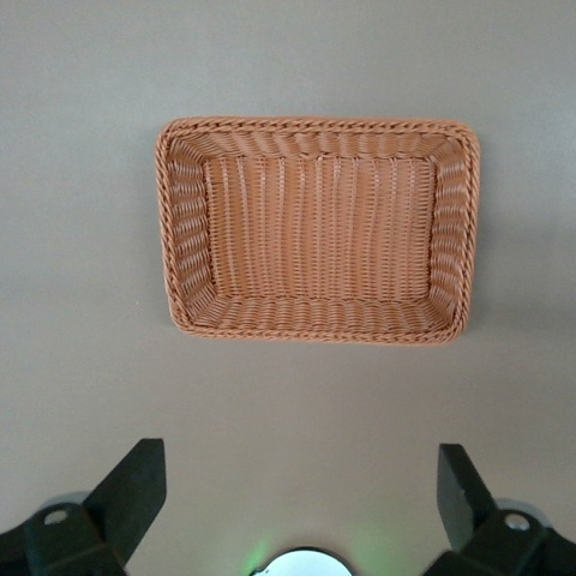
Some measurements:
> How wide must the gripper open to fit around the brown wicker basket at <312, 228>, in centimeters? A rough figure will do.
24 cm or so.
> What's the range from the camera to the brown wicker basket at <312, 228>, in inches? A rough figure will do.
It's 22 in away.
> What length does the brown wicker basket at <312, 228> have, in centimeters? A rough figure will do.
I'd guess 34 cm.
